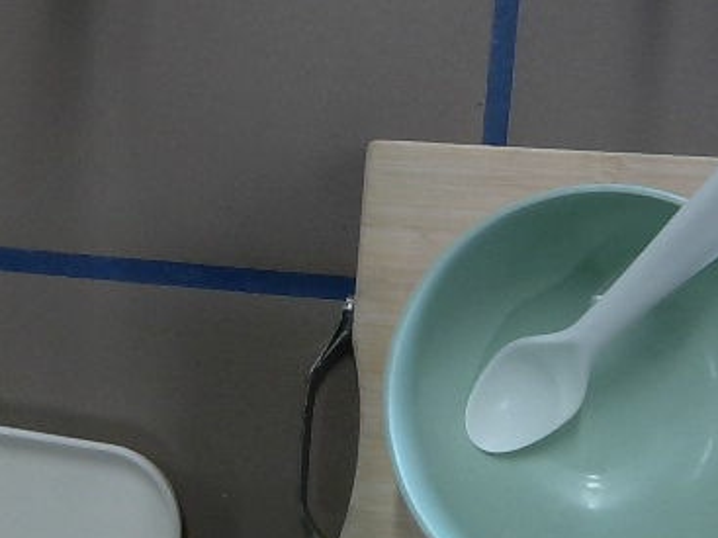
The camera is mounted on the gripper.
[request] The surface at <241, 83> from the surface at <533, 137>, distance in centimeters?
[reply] 12.4 cm
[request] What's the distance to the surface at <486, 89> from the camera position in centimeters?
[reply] 37.0 cm
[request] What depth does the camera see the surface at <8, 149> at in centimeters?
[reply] 39.8 cm
